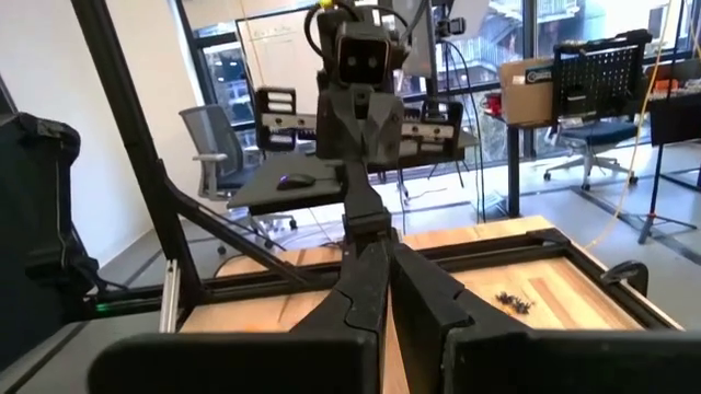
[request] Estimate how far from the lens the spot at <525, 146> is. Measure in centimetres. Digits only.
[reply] 341.4
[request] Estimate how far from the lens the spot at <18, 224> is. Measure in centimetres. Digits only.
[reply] 65.6
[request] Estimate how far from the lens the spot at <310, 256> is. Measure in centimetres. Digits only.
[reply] 81.1
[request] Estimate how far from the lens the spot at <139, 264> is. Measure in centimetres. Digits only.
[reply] 293.4
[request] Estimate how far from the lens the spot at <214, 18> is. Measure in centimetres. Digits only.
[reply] 326.7
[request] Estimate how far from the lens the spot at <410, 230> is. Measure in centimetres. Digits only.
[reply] 269.9
